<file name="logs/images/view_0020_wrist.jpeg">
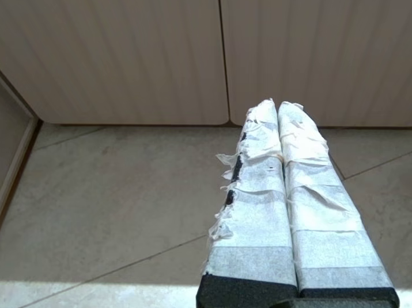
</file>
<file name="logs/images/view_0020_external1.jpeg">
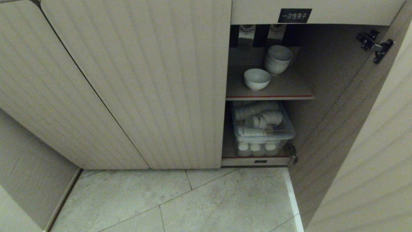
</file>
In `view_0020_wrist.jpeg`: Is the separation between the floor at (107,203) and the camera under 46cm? No.
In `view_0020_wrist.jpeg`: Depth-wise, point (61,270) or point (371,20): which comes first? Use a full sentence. Comparing how far point (61,270) and point (371,20) are from the camera, the nearer is point (371,20).
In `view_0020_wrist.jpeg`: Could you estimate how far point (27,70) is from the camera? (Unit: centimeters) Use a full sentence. The distance from the camera to point (27,70) is 75.4cm.
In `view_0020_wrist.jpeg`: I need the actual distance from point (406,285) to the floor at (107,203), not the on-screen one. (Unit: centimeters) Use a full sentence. Measured point to point, point (406,285) and the floor at (107,203) are 63.4cm apart.
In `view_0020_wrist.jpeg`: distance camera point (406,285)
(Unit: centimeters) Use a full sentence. Judging by eye, point (406,285) is 69.1cm from the camera.
